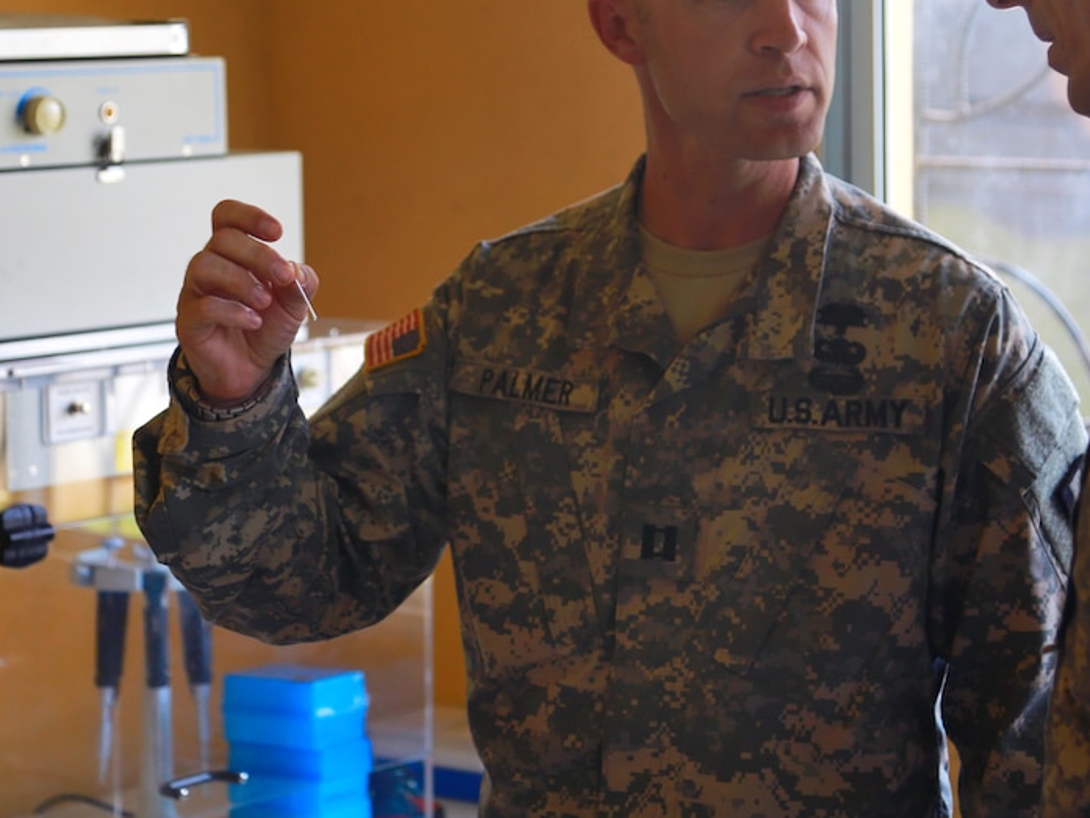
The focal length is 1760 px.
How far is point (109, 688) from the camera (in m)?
2.162
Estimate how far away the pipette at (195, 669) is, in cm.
222.3
